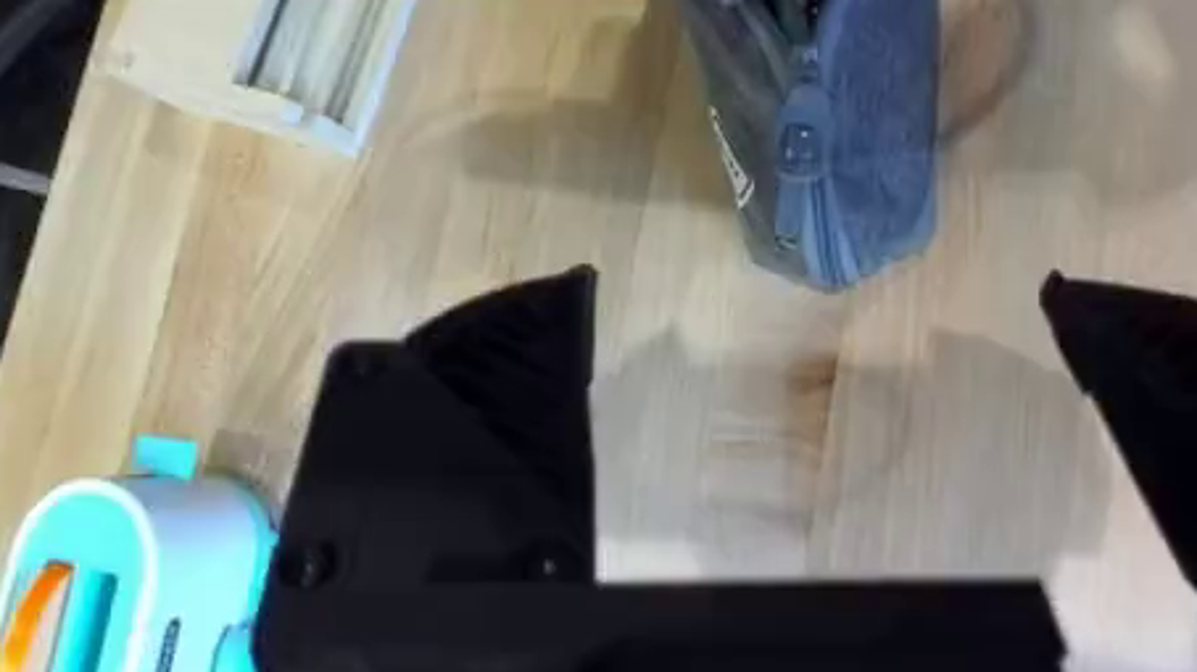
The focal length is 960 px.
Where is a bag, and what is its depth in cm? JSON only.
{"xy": [821, 83], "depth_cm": 31.8}
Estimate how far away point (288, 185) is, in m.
0.470
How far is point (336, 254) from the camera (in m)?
0.457
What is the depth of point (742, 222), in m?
0.404
